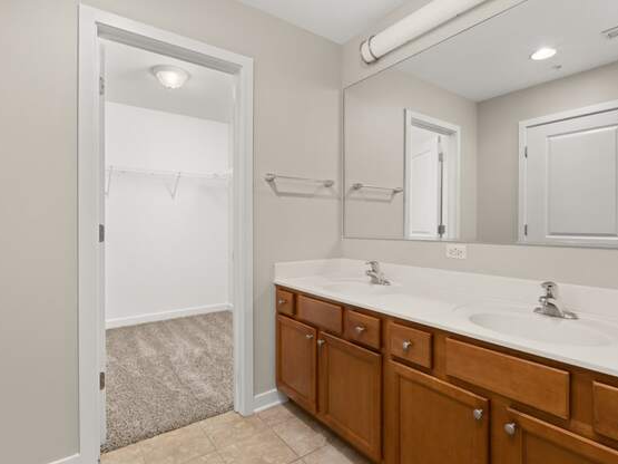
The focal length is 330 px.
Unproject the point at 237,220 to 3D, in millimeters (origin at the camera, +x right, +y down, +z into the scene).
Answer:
(-434, -72, 2049)

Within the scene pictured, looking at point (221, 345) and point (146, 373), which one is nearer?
point (146, 373)

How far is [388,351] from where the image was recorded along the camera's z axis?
1.40 meters

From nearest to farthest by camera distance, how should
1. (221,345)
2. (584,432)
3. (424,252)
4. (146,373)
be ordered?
(584,432)
(424,252)
(146,373)
(221,345)

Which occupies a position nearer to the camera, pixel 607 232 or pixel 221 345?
pixel 607 232

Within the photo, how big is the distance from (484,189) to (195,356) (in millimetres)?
2601

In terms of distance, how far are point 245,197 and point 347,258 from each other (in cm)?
88

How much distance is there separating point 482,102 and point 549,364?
1300 mm

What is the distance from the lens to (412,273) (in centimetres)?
195

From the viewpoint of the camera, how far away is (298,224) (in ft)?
7.44

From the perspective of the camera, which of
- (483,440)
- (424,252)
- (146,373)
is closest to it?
(483,440)

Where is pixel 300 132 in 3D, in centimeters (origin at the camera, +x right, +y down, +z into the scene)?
(-6, -68, 226)

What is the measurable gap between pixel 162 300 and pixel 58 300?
2.57 meters

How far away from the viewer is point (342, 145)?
8.07 ft

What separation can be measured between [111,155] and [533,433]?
418cm

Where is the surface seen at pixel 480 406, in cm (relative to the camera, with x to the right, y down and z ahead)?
(56, 57, 107)

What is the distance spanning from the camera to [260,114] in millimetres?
2097

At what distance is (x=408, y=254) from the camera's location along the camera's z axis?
2.01m

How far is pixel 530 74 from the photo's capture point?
4.86 feet

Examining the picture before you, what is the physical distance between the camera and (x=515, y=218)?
5.06 feet

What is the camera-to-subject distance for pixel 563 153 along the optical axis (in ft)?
4.48

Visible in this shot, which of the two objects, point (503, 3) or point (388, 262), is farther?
point (388, 262)

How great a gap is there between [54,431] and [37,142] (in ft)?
4.24
